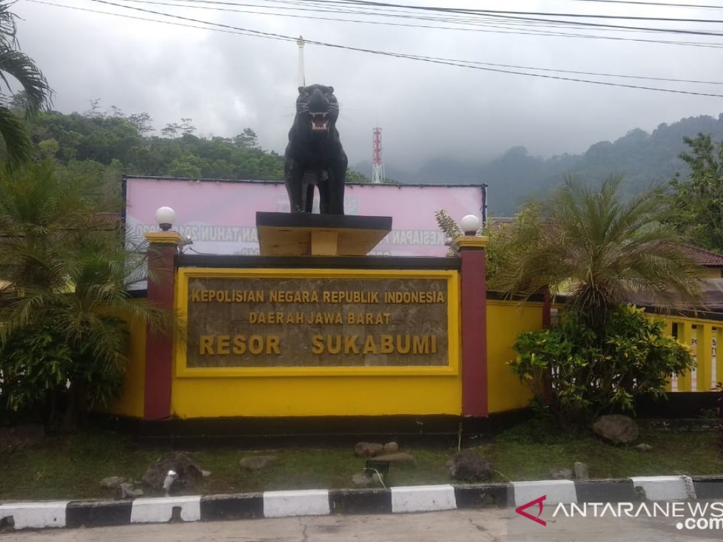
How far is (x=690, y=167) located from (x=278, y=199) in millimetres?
16678

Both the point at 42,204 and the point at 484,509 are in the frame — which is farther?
the point at 42,204

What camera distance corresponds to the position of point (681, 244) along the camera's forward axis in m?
6.76

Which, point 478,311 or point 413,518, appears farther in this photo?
point 478,311

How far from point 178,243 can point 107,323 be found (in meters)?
1.07

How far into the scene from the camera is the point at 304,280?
6.97 meters

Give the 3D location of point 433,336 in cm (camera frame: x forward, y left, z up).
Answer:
(702, -75, -68)

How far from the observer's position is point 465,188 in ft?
46.9

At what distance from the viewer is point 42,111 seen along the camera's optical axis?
9130 millimetres

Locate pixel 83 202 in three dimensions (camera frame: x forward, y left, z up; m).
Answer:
(6.70, 2.77, 0.68)

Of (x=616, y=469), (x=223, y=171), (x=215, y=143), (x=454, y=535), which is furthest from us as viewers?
(x=215, y=143)

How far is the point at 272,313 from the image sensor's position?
689 cm

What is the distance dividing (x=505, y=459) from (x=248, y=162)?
3124 cm

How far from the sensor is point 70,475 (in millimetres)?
5889

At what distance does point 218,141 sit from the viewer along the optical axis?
4853 cm

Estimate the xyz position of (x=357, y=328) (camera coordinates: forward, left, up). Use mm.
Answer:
(6973, 42, -592)

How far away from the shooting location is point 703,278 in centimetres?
674

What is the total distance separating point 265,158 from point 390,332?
30879 mm

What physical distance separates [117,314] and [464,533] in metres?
4.15

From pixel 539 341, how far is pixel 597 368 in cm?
69

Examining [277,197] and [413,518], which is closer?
[413,518]

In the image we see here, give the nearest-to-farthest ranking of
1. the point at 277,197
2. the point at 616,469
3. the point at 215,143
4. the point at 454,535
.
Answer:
the point at 454,535 → the point at 616,469 → the point at 277,197 → the point at 215,143

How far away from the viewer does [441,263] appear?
7.08 m
